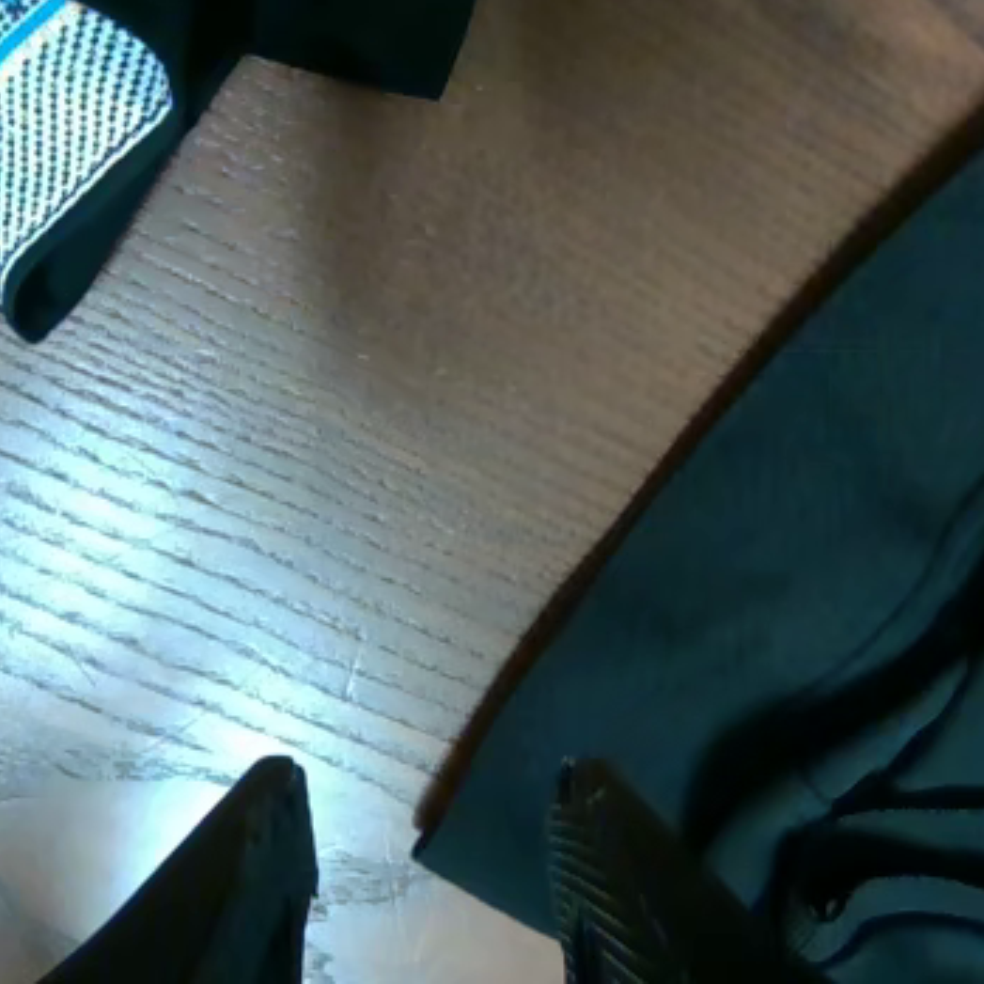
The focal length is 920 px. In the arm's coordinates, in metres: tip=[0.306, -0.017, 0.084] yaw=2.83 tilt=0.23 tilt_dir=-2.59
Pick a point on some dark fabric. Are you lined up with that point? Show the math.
Dark fabric: pixel (917, 632)
Going straight down, the gripper lands at: (359, 512)
Offset right in the picture ≈ 0.121 m
Offset up in the picture ≈ -0.028 m
Picture right, in the arm's axes = (cos(yaw), sin(yaw)) = (cos(2.83), sin(2.83)) = (-0.952, 0.307)
Picture up, in the arm's axes = (-sin(yaw), cos(yaw)) = (-0.307, -0.952)
Move = offset right × picture right + offset up × picture up = 0.121 × (-0.952, 0.307) + (-0.028) × (-0.307, -0.952) = (-0.107, 0.064) m
Target = tip + move = (0.306, -0.017) + (-0.107, 0.064) = (0.199, 0.047) m
Distance to move = √((-0.107)² + 0.064²) = 0.125 m
Lined up (within 0.02 m)? 0.125 ≥ 0.02, so no
